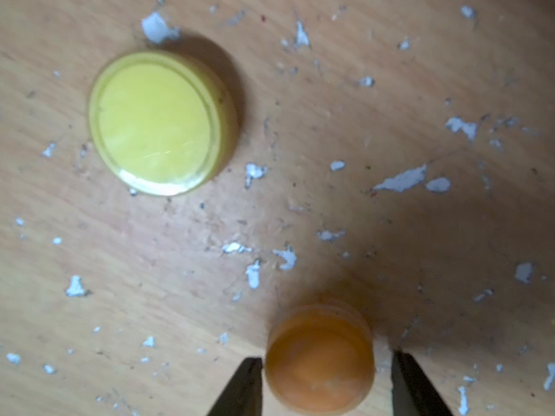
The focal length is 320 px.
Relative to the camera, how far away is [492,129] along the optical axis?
3.02 inches

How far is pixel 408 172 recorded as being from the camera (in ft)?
0.28

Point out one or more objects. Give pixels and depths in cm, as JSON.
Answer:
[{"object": "orange lid", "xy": [321, 371], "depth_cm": 9.0}, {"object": "yellow lid", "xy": [160, 121], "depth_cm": 8.2}, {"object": "table", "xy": [525, 54], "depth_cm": 7.0}]

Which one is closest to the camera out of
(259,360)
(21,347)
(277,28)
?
(277,28)

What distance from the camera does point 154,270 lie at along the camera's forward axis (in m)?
0.11

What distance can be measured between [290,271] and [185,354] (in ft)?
0.15

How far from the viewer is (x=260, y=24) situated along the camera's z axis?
0.08 meters

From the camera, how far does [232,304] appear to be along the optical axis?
0.348 feet

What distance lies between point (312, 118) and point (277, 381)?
70 millimetres

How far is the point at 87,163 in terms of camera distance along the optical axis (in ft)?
0.32

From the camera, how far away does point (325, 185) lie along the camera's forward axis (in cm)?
8.9

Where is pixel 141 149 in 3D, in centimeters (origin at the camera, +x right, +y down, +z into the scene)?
(-3.3, -1.4, 8.4)

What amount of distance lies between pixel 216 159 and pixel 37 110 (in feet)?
0.17

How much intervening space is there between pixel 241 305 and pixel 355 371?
0.04 meters

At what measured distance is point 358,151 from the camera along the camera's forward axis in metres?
0.08

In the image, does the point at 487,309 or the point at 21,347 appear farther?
the point at 21,347

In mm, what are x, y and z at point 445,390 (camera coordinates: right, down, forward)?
(56, 57, 104)
